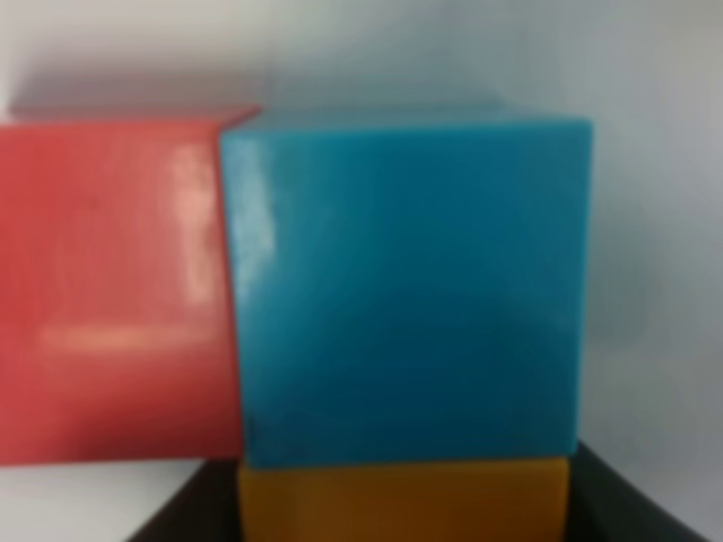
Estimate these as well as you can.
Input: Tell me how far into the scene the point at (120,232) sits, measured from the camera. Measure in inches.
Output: Estimated at 3.2 inches.
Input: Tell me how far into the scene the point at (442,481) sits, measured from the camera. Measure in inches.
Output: Estimated at 3.5 inches.
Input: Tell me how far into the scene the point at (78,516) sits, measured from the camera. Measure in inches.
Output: Estimated at 3.6 inches.
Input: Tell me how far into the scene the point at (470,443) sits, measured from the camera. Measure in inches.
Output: Estimated at 3.4 inches.
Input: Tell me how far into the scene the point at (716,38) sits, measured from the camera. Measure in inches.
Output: Estimated at 4.3 inches.
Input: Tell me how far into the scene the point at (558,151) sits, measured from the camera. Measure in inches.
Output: Estimated at 3.0 inches.
